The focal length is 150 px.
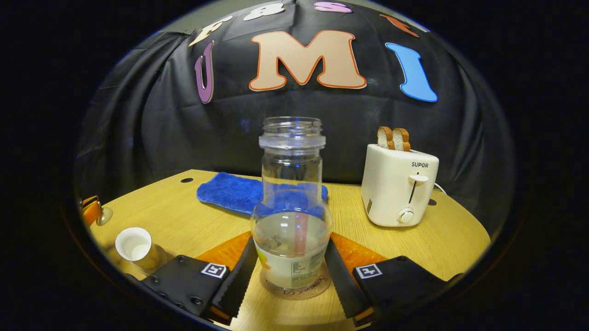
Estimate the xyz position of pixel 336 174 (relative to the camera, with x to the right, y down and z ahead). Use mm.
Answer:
(135, 19, 473)

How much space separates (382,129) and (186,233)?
1.582ft

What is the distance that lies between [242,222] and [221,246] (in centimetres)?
17.6

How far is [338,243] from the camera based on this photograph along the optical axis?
11.0 cm

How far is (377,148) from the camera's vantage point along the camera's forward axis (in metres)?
0.274

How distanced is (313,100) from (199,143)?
1.742ft

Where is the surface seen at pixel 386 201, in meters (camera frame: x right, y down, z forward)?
(0.160, 0.064, 0.218)

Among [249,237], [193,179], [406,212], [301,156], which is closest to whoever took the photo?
[301,156]

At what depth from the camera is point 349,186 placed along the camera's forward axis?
1.548 ft

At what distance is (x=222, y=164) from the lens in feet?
1.885

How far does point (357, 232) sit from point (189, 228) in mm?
333

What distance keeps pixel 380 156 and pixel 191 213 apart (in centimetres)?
43.2

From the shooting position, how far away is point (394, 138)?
298mm

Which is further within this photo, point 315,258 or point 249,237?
point 249,237

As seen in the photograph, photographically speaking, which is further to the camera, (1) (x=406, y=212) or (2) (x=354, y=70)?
(2) (x=354, y=70)

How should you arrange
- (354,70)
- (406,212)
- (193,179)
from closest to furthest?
(406,212)
(354,70)
(193,179)

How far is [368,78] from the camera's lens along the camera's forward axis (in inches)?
12.59

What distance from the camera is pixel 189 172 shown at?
628 millimetres

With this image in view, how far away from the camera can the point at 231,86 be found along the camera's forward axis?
0.429m

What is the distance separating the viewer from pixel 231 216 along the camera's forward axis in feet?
0.922

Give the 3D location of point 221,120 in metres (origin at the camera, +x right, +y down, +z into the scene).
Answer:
(-0.288, -0.219, 0.492)

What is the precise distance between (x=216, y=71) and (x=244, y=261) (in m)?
0.687

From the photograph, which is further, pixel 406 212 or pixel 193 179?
pixel 193 179
